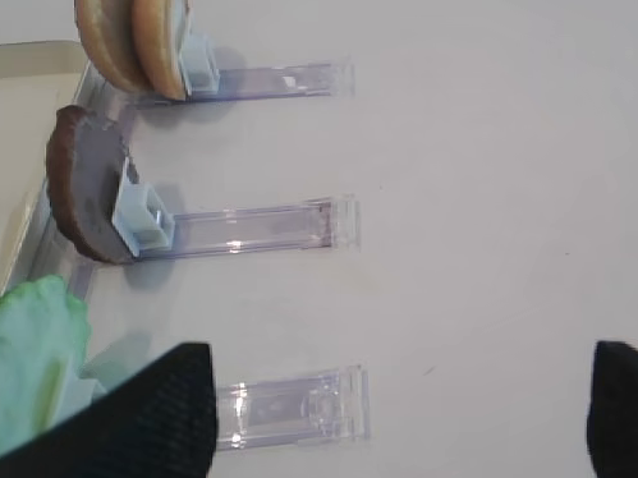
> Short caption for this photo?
Toy burger pieces in clear holders
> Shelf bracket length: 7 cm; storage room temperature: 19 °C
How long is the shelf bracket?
The shelf bracket is 7 cm long.
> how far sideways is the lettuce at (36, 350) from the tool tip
0.164 m left
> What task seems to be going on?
A gripper seems to be handling toy burger ingredients held in a dispenser.
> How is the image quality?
Slightly soft, evenly lit
